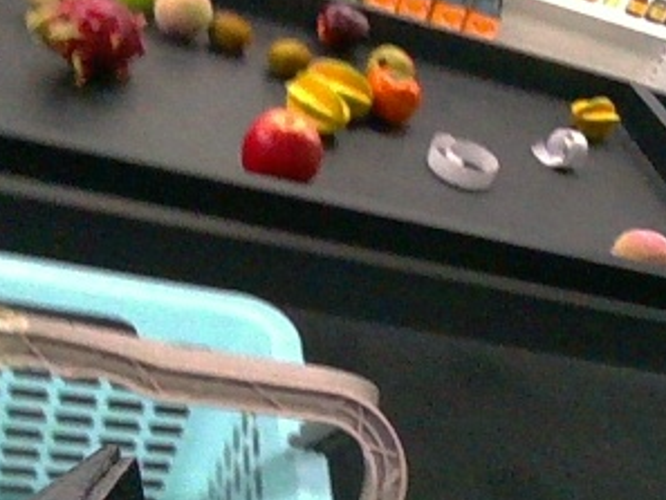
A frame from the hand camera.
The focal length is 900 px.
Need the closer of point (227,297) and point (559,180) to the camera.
Point (227,297).
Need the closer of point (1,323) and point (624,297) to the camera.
Point (1,323).
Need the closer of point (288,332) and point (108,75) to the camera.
Point (288,332).
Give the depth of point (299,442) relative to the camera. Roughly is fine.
About 0.44 m.
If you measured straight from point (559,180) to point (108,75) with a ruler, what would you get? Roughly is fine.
About 0.71 m.
